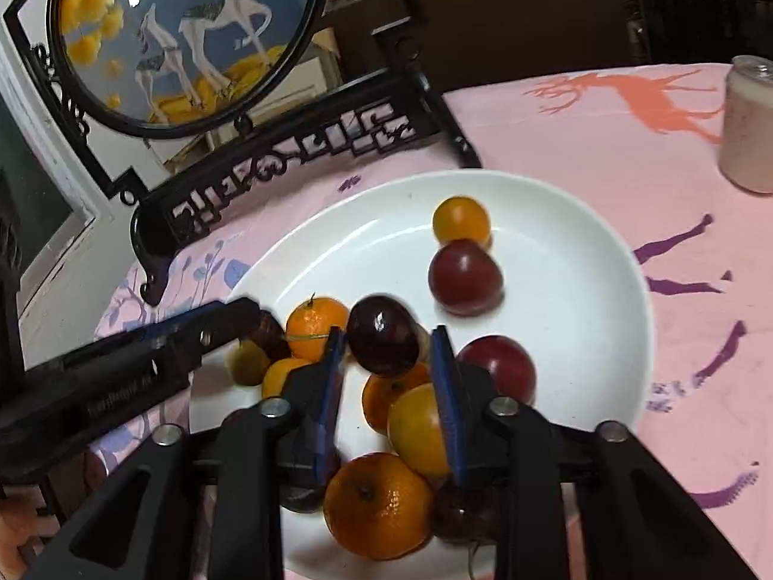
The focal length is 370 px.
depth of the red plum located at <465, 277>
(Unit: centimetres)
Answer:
Around 18.1 centimetres.
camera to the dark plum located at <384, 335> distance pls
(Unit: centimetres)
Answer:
Around 12.4 centimetres.
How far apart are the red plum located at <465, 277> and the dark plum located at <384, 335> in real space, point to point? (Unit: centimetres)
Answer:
Around 7.0 centimetres.
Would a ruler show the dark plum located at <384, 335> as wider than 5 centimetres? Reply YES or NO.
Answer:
NO.
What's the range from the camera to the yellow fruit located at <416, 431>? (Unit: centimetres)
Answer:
Around 11.4 centimetres.
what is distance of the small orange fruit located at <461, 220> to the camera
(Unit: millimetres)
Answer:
Around 214 millimetres.
